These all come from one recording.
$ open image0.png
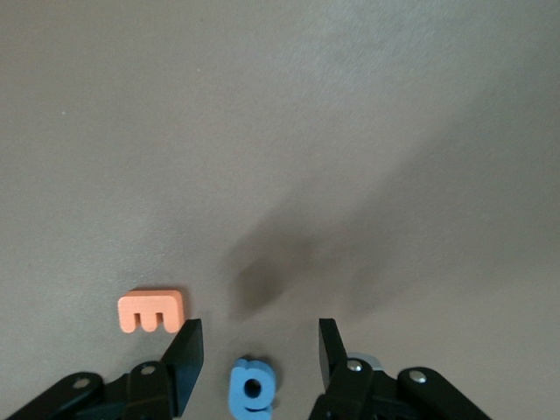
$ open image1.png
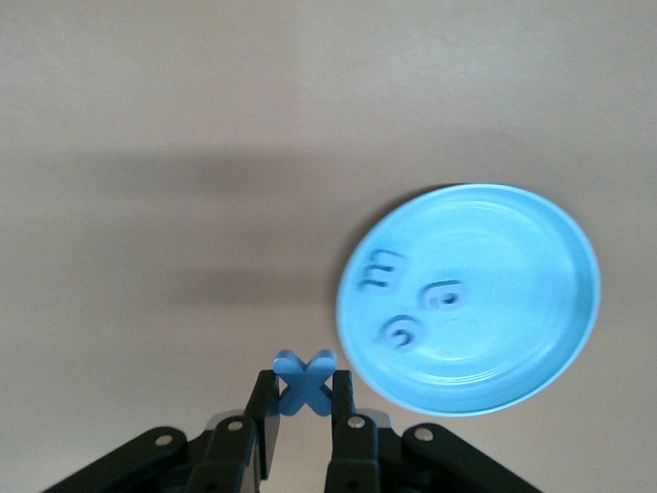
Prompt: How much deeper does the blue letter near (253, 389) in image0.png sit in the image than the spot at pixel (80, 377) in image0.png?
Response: Roughly 3.1 inches.

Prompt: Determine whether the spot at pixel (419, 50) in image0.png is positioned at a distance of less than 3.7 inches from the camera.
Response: nope

